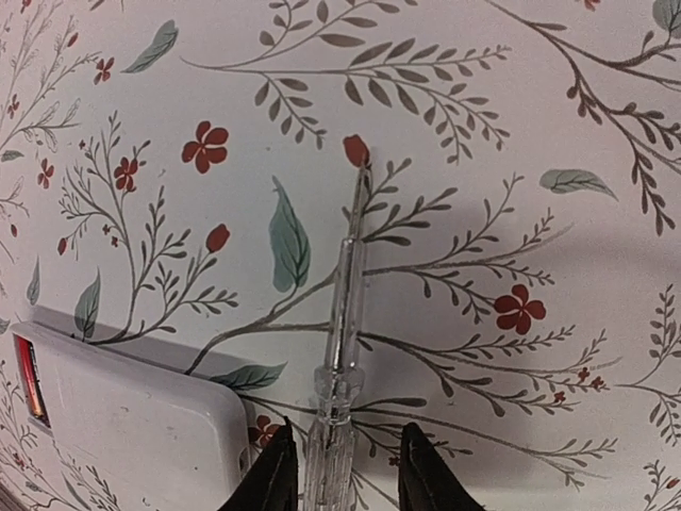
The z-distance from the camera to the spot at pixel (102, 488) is 135 millimetres.
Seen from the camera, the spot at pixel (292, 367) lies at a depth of 105 millimetres.
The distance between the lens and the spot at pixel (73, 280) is 123 millimetres.
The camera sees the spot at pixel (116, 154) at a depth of 113 millimetres.
